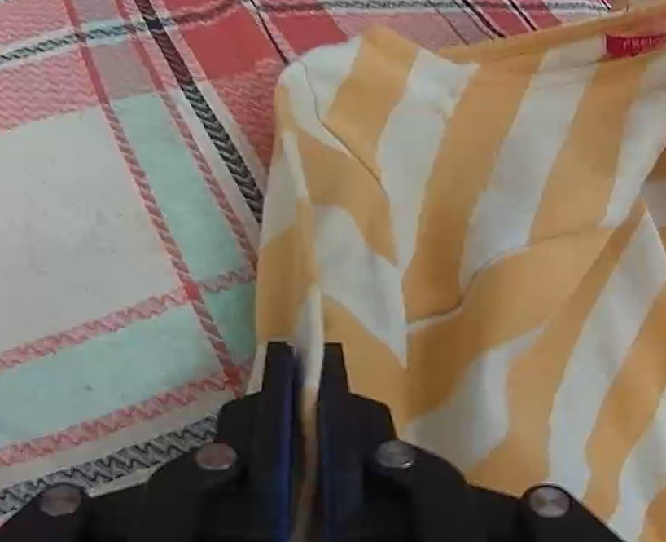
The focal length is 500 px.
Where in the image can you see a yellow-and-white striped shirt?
(532, 243)

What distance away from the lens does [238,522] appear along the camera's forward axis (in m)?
0.067

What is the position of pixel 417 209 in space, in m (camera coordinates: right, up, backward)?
(0.029, 0.021, -0.171)

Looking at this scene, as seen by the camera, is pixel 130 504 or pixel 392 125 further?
pixel 392 125

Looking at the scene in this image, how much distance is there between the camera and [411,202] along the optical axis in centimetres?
17.1

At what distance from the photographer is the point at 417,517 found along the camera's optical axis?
0.221 feet

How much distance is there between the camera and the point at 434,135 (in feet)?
0.600

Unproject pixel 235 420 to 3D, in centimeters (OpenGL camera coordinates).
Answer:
(-1.8, -2.9, -9.1)

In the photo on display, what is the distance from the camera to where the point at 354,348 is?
136 mm

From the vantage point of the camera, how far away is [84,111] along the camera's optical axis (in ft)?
0.544

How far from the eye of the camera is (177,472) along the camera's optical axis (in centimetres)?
7.3

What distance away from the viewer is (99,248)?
0.146 metres

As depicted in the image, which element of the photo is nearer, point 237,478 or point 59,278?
point 237,478

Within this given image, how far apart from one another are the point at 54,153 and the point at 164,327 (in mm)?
76

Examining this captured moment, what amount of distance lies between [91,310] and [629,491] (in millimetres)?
209

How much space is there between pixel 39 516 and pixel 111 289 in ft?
0.298
